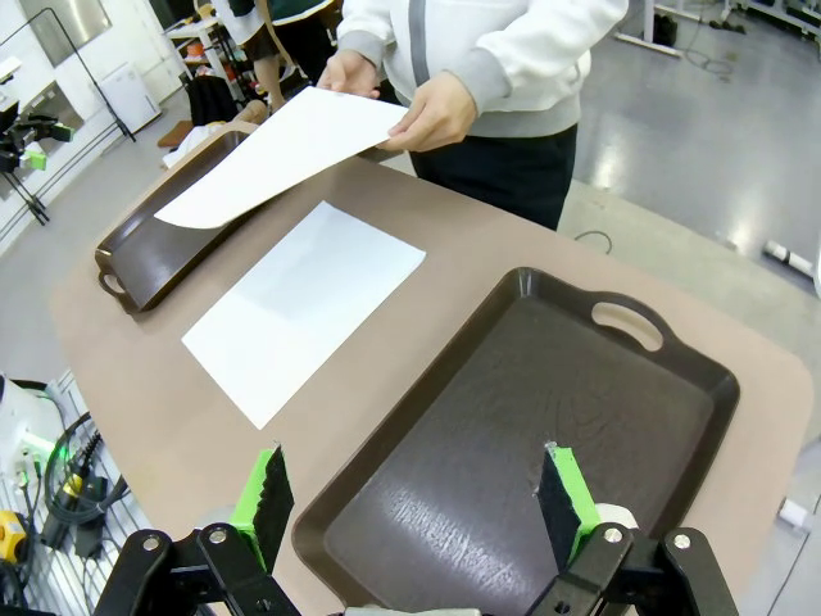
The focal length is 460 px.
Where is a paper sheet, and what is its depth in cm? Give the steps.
Position in the image: (291, 311)
Endpoints: (219, 385), (371, 227)
Size in pixels = √((371 − 219)² + (385 − 227)²) = 219 px
True size ≈ 29.5 cm
Distance = focal length × true size / size in pixels = 460 × 29.5 / 219 = 62.0 cm
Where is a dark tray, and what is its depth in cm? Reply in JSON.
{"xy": [429, 522], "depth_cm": 39.8}
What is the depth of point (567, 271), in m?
0.528
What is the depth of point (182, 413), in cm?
53.1
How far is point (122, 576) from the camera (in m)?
0.070
